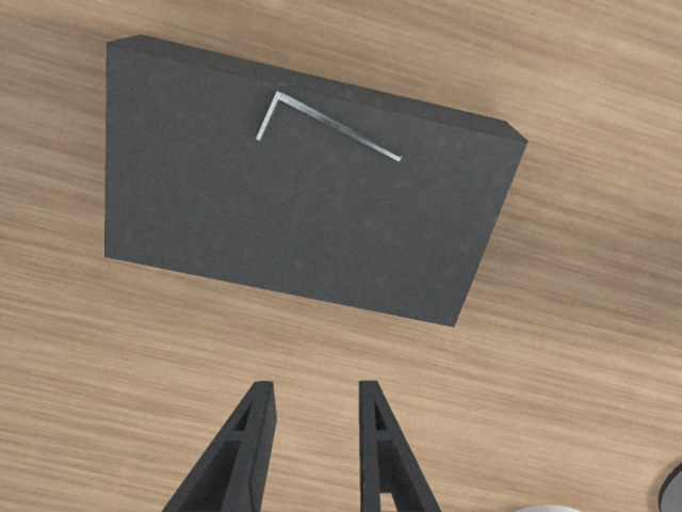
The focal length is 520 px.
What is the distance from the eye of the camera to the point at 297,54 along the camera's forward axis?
217 mm

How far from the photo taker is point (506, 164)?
20.0 cm

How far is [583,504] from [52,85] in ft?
1.285

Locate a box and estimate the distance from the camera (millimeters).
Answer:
(297, 181), 206 millimeters

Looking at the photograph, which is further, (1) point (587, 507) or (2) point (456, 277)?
(1) point (587, 507)

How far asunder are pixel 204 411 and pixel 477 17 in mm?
257

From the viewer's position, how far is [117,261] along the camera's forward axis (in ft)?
0.869

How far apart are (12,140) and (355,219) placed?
16.3 cm

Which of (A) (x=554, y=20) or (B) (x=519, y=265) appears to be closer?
(A) (x=554, y=20)

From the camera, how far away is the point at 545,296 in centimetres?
26.9

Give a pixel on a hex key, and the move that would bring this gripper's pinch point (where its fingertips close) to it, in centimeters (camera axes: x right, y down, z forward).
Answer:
[321,118], offset (-0.1, -8.6, 6.4)

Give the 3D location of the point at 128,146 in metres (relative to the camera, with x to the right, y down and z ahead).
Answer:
(-0.083, -0.043, 0.201)

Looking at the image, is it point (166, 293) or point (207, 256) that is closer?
point (207, 256)

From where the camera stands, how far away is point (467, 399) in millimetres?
303

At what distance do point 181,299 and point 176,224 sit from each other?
2.80 inches

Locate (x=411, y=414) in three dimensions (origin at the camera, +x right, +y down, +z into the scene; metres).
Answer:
(0.043, 0.095, 0.309)

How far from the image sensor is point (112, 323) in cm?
28.3

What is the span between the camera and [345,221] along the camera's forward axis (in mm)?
213

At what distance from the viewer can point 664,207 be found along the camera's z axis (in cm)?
24.5
